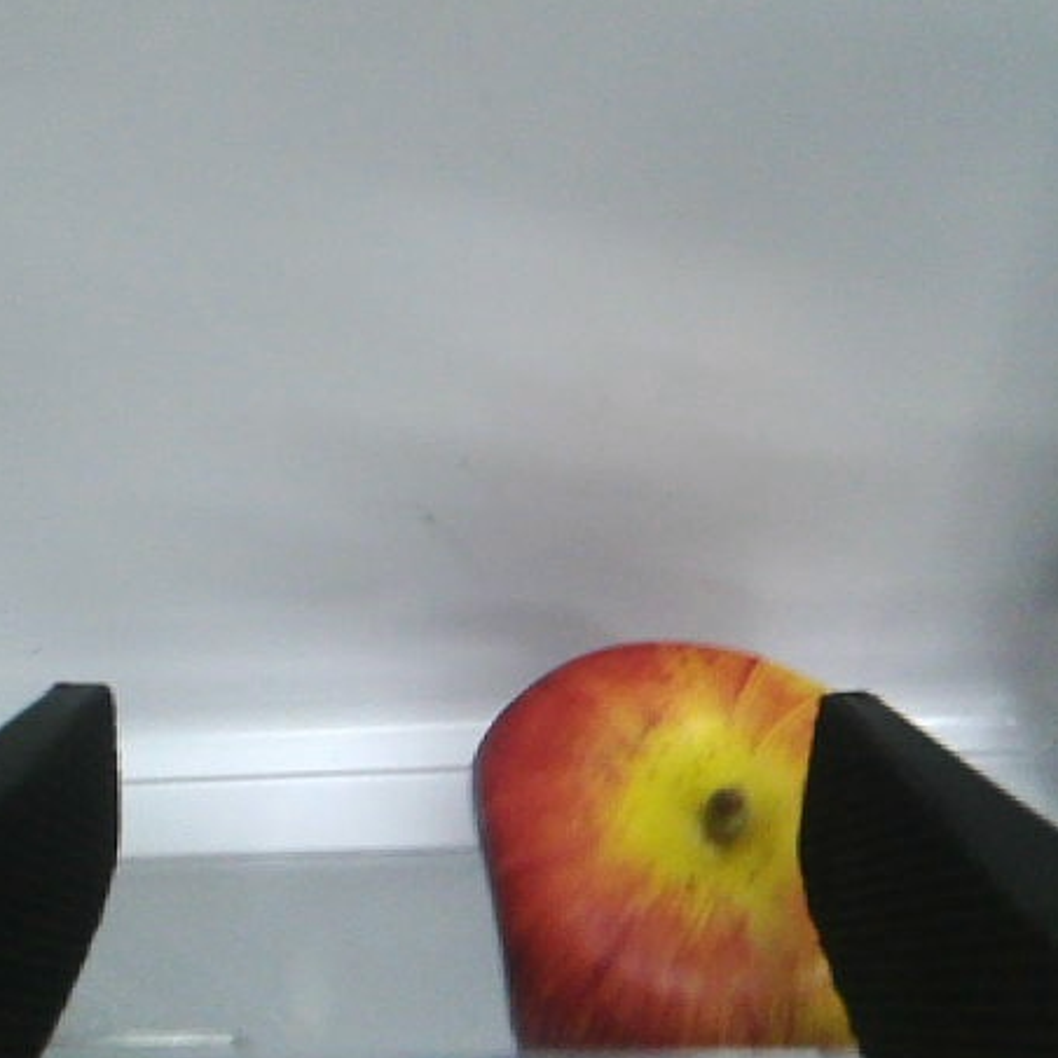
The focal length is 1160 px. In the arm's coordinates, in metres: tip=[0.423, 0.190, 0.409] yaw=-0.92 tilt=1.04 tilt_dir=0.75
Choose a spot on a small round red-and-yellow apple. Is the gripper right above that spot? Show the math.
Small round red-and-yellow apple: at (661, 857)
Going straight down, the gripper lands at: (535, 947)
Error right in the image ≈ 0.019 m
Error up in the image ≈ 0.010 m
Image right, in the arm's axes = (cos(yaw), sin(yaw)) = (cos(-0.92), sin(-0.92)) = (0.606, -0.796)
Image up, in the arm's axes = (-sin(yaw), cos(yaw)) = (0.796, 0.606)
Move = error right × image right + error up × image up = 0.019 × (0.606, -0.796) + 0.010 × (0.796, 0.606) = (0.019, -0.009) m
New position = tip + move = (0.423, 0.190) + (0.019, -0.009) = (0.442, 0.181) m
Length of the move = √(0.019² + (-0.009)²) = 0.021 m
Lined up (within 0.02 m)? 0.021 ≥ 0.02, so no
